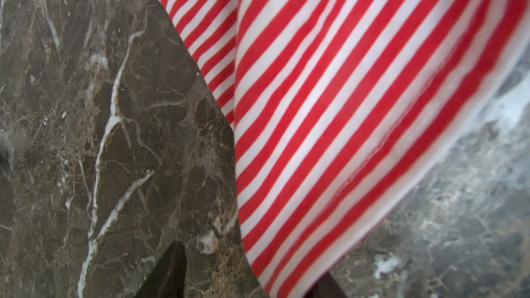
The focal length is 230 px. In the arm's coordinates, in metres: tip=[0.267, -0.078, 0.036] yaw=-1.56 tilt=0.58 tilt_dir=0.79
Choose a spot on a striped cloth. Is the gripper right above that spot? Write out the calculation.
Striped cloth: at (356, 32)
Going straight down, the gripper lands at: (251, 237)
Gap right in the picture ≈ 0.043 m
Gap up in the picture ≈ 0.086 m
Picture right, in the arm's axes = (cos(yaw), sin(yaw)) = (cos(-1.56), sin(-1.56)) = (0.011, -1.000)
Picture up, in the arm's axes = (-sin(yaw), cos(yaw)) = (1.000, 0.011)
Move = gap right * picture right + gap up * picture up = 0.043 * (0.011, -1.000) + 0.086 * (1.000, 0.011) = (0.086, -0.042) m
Target = tip + move = (0.267, -0.078) + (0.086, -0.042) = (0.353, -0.120) m
Length of the move = sqrt(0.086^2 + (-0.042)^2) = 0.096 m
Lined up (within 0.02 m)? 0.096 >= 0.02, so no
